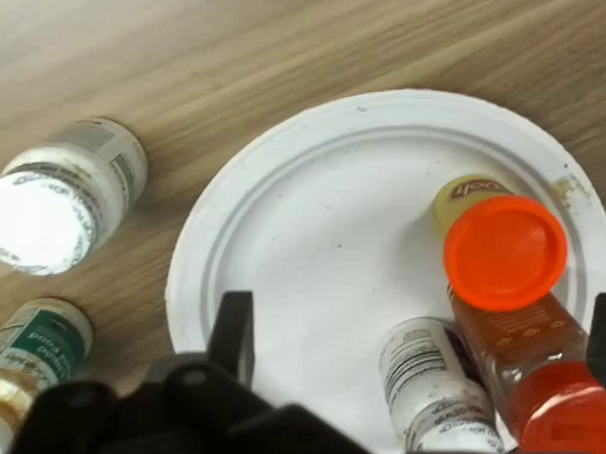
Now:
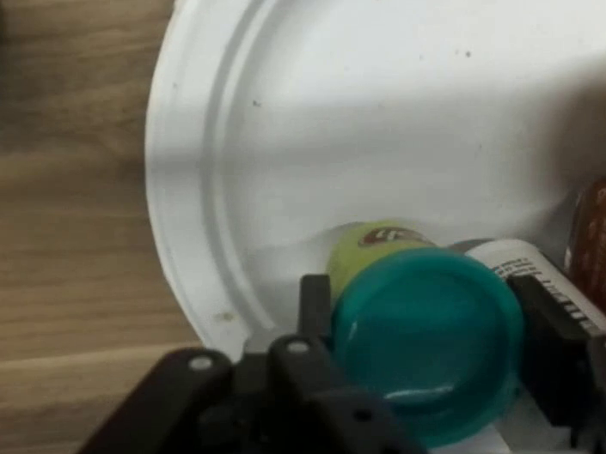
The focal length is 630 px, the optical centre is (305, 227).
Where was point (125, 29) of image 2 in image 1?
[152, 302]
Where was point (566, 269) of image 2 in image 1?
[463, 338]
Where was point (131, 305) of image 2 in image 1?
hidden
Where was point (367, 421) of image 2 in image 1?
on the gripper
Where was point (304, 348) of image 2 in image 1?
on the gripper
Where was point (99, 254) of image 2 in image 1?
hidden
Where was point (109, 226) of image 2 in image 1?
hidden
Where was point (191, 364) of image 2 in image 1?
on the gripper
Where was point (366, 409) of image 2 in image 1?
on the gripper
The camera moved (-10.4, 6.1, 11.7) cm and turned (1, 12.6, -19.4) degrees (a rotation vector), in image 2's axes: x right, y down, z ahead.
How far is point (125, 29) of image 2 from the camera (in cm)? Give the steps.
Same point in image 1: (152, 302)
Lens distortion: small
Without the rotation = (152, 302) rotated by (-1, -12.6, 19.4) degrees = (-24, 235)
Disparity in y = 235 − 29 = 206 px
Pixels from centre = 235 − 227 = 8 px
Depth = (focal length × move down − pixels from centre × move ahead) ÷ disparity = (630 × 6.1 − 8 × 11.7) ÷ 206 = (3843 − 93.6) ÷ 206 = 3749.4 ÷ 206 = 18.2 cm
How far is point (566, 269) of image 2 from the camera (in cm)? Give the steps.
Same point in image 1: (463, 338)
Lens distortion: small
Without the rotation = (463, 338) rotated by (-1, -12.6, 19.4) degrees = (278, 369)
Disparity in x = 278 − 566 = -288 px
Pixels from centre = 278 − 305 = -27 px
Depth = (focal length × move right − pixels from centre × move ahead) ÷ disparity = (630 × (-10.4) − (-27) × 11.7) ÷ (-288) = (-6552 − (-315.9)) ÷ (-288) = -6236.1 ÷ (-288) = 21.7 cm
